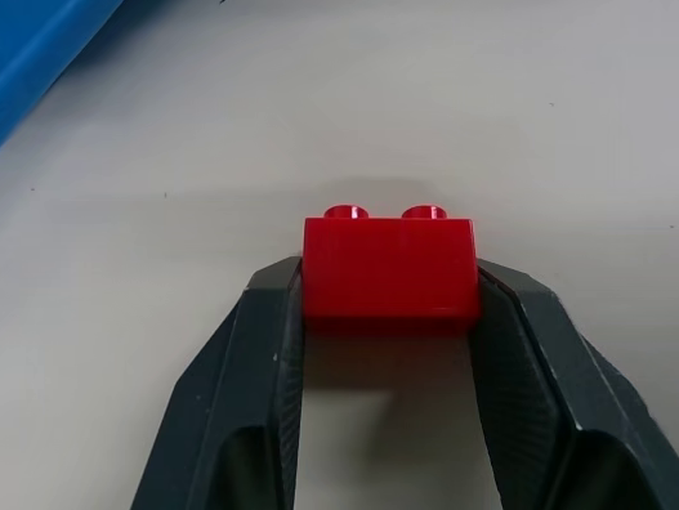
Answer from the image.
<question>In the actual world, the red brick near (391, 267) is how far from point (290, 259)? Answer in a sentence.</question>
<answer>A straight line from the red brick near (391, 267) to point (290, 259) would be 0.8 in long.</answer>
<question>Estimate depth: point (334, 218). Answer in a sentence.</question>
<answer>From where the picture was taken, point (334, 218) is about 3.9 in away.</answer>
<question>Depth of the red brick near (391, 267) from the viewer? Answer in a sentence.</question>
<answer>By my estimate, the red brick near (391, 267) is 3.6 in from the camera.</answer>
<question>How far away does the blue bin near (26, 25) sit from the point where this was shot? Answer in a sentence.</question>
<answer>The picture puts the blue bin near (26, 25) at a depth of 3.8 in.</answer>
